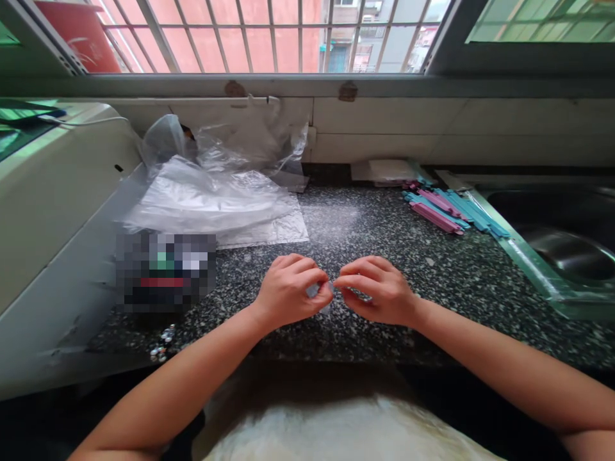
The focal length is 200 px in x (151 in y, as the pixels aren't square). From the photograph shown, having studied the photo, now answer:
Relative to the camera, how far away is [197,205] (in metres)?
0.332

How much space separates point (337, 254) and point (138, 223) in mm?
382

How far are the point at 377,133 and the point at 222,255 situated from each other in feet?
1.753

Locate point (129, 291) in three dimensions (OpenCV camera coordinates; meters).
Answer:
(-0.266, 0.121, 0.292)

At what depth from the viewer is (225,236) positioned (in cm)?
40.0

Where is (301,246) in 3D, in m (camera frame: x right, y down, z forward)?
(-0.011, 0.042, 0.386)

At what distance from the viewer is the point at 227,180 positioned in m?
0.456

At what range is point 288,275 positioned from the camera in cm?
23.6

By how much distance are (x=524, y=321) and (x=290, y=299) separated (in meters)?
0.348

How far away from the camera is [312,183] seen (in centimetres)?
53.4

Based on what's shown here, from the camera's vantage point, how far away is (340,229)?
418mm

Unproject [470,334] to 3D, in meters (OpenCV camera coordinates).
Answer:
(0.184, 0.156, 0.234)

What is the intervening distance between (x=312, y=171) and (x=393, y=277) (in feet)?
1.498

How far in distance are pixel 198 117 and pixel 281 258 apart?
1.595 ft

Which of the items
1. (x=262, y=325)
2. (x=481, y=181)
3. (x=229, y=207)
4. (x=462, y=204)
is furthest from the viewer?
(x=481, y=181)

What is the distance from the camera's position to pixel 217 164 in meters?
0.450

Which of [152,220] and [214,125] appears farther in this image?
[214,125]

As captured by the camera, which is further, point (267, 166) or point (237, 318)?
point (267, 166)

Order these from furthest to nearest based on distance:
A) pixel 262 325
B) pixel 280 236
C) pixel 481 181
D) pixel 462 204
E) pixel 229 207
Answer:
pixel 481 181
pixel 462 204
pixel 280 236
pixel 229 207
pixel 262 325

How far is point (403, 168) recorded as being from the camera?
526 mm

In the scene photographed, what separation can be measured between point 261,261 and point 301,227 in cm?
12.4

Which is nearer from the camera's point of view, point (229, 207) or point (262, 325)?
point (262, 325)

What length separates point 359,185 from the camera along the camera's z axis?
52.6 cm
